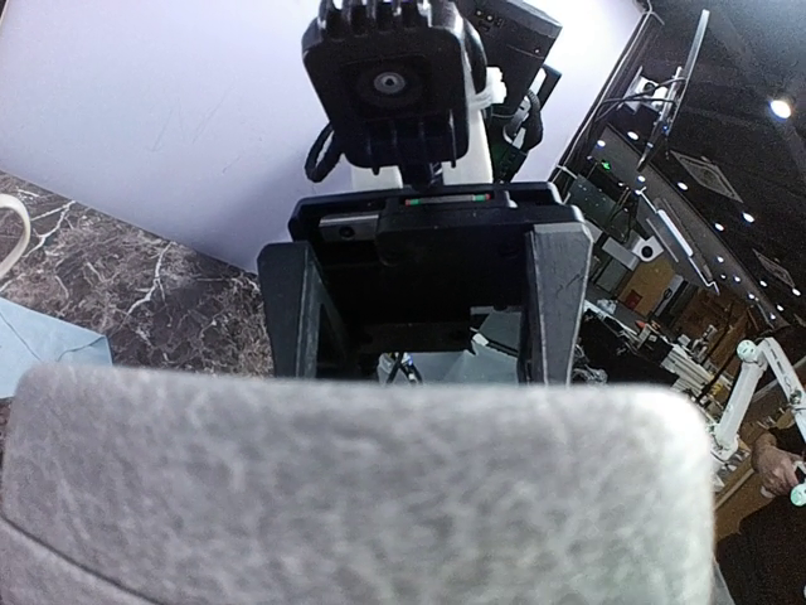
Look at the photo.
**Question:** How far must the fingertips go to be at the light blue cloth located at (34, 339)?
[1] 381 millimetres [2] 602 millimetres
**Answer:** [1] 381 millimetres

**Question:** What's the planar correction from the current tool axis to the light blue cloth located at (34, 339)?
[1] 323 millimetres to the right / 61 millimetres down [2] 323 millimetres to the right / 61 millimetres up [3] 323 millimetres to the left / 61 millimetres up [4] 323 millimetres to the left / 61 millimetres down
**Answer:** [4] 323 millimetres to the left / 61 millimetres down

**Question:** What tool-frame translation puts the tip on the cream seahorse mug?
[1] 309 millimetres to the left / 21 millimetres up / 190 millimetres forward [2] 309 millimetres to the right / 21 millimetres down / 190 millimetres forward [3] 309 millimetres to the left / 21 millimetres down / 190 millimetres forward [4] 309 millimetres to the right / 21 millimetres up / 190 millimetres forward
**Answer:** [1] 309 millimetres to the left / 21 millimetres up / 190 millimetres forward

